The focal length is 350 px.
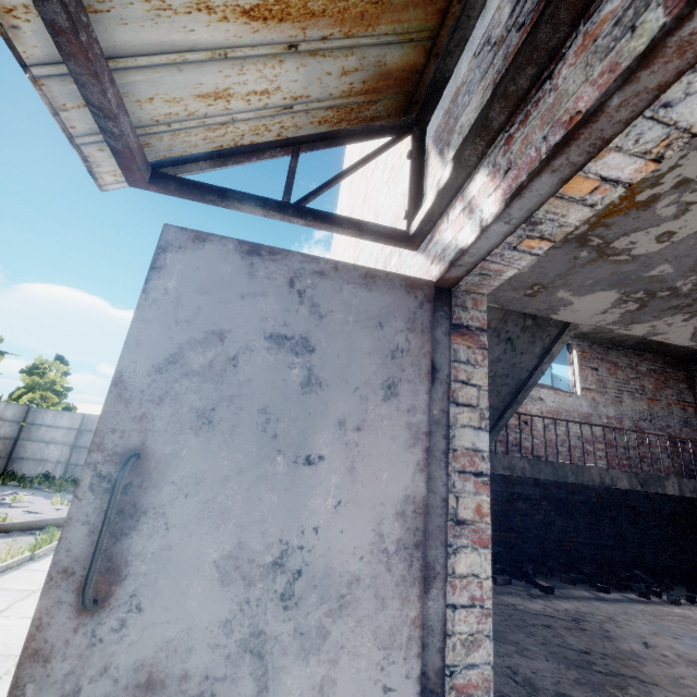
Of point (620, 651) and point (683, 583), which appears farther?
point (683, 583)

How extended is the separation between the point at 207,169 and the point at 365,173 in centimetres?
335

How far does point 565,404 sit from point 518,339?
5406 millimetres

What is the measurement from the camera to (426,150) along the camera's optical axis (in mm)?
2102

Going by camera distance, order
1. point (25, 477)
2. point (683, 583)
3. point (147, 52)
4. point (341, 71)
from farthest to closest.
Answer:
1. point (25, 477)
2. point (683, 583)
3. point (341, 71)
4. point (147, 52)

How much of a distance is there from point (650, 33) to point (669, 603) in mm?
7074

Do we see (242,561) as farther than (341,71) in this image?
No

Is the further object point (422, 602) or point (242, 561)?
point (422, 602)

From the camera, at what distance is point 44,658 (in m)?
0.96

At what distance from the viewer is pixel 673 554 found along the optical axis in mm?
7895

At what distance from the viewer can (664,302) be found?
3463 mm

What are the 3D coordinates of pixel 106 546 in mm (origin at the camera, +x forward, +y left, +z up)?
(1063, 739, -603)

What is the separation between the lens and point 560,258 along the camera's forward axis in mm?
2992

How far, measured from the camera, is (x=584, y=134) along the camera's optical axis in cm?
87

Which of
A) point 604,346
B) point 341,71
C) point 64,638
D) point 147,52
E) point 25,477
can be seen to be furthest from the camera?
point 25,477

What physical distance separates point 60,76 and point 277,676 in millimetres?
2151

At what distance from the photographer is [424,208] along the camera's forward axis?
170 centimetres

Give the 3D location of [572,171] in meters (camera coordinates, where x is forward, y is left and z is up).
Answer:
(0.97, -0.63, 0.49)

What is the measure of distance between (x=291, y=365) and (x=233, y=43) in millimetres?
1310

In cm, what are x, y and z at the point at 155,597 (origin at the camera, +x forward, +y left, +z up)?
(105, 58, -75)

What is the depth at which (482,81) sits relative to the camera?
57.8 inches

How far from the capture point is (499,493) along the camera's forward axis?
7.46 metres

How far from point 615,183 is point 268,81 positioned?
4.87ft
